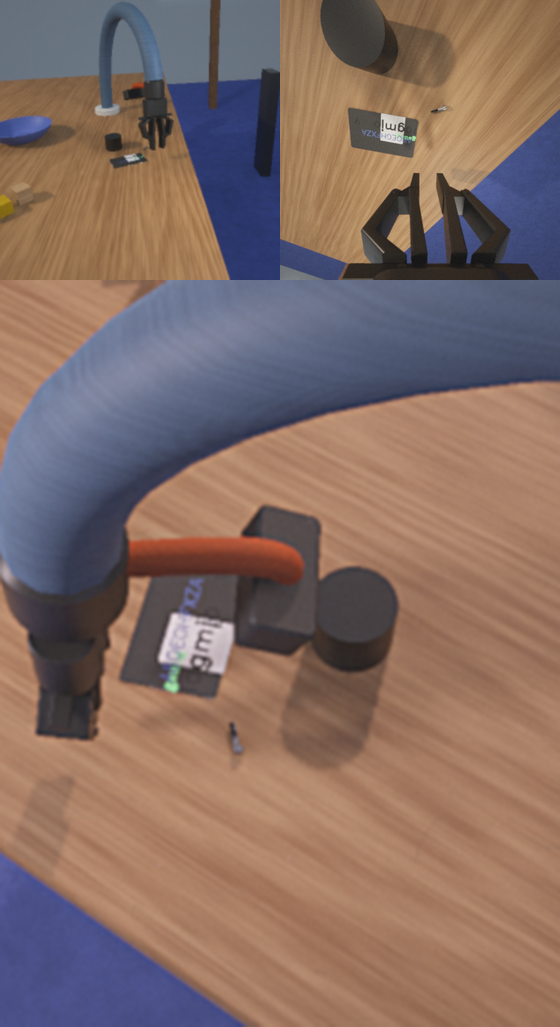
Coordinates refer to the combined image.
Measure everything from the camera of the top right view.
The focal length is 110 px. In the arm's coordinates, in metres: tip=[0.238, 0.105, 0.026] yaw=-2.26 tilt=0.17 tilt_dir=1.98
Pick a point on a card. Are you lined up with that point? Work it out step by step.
Card: pixel (382, 132)
Spot straight below the gripper: (428, 164)
Gap right in the picture ≈ -0.059 m
Gap up in the picture ≈ 0.045 m
Picture right, in the arm's axes = (cos(yaw), sin(yaw)) = (cos(-2.26), sin(-2.26)) = (-0.636, -0.772)
Picture up, in the arm's axes = (-sin(yaw), cos(yaw)) = (0.772, -0.636)
Move = gap right × picture right + gap up × picture up = -0.059 × (-0.636, -0.772) + 0.045 × (0.772, -0.636) = (0.072, 0.017) m
Goal = tip + move = (0.238, 0.105) + (0.072, 0.017) = (0.310, 0.122) m
Length of the move = √(0.072² + 0.017²) = 0.074 m
Lined up (within 0.02 m)? 0.074 ≥ 0.02, so no
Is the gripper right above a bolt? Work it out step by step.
Bolt: pixel (439, 109)
Spot straight below the gripper: (428, 164)
Gap right in the picture ≈ 0.010 m
Gap up in the picture ≈ 0.076 m
Picture right, in the arm's axes = (cos(yaw), sin(yaw)) = (cos(-2.26), sin(-2.26)) = (-0.636, -0.772)
Picture up, in the arm's axes = (-sin(yaw), cos(yaw)) = (0.772, -0.636)
Move = gap right × picture right + gap up × picture up = 0.010 × (-0.636, -0.772) + 0.076 × (0.772, -0.636) = (0.052, -0.056) m
Goal = tip + move = (0.238, 0.105) + (0.052, -0.056) = (0.290, 0.049) m
Length of the move = √(0.052² + (-0.056)²) = 0.076 m
Lined up (within 0.02 m)? 0.076 ≥ 0.02, so no
